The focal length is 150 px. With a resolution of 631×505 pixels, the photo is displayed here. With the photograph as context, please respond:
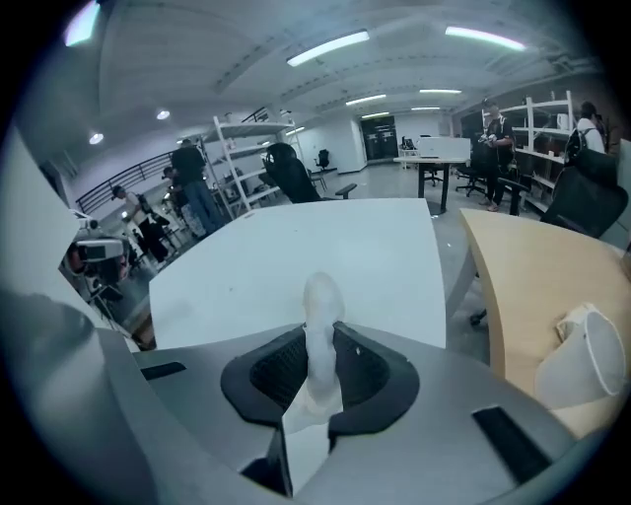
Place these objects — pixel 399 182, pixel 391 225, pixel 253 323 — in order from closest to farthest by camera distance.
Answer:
pixel 253 323, pixel 391 225, pixel 399 182

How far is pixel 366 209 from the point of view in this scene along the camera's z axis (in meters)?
0.390

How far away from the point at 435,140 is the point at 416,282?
6.888 ft

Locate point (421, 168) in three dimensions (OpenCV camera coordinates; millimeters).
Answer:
(1243, -1045, 1526)

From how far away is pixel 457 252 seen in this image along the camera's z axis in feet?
3.686

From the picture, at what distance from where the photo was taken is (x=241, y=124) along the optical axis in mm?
1705

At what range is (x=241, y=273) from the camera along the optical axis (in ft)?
0.905

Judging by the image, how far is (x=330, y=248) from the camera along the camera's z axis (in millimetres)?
276

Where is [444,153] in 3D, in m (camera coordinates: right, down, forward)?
(1.433, -1.155, 1.268)

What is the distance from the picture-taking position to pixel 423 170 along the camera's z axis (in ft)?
5.002

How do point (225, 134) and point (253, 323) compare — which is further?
point (225, 134)

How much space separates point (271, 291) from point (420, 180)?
2.176 metres

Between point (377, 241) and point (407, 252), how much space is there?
6.0 cm

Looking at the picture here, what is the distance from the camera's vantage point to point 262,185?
2546 mm

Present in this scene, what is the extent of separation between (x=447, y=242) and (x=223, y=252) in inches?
71.03

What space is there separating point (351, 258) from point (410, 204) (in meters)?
0.267

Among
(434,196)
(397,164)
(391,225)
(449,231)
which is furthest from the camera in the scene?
(397,164)

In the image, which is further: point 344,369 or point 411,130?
point 411,130

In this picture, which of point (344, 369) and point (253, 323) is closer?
point (344, 369)

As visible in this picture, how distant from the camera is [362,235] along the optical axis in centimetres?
28.6

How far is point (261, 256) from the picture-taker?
1.018 feet

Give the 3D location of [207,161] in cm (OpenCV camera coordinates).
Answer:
(-186.2, -146.1, 184.0)

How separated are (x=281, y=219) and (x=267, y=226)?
0.052 m
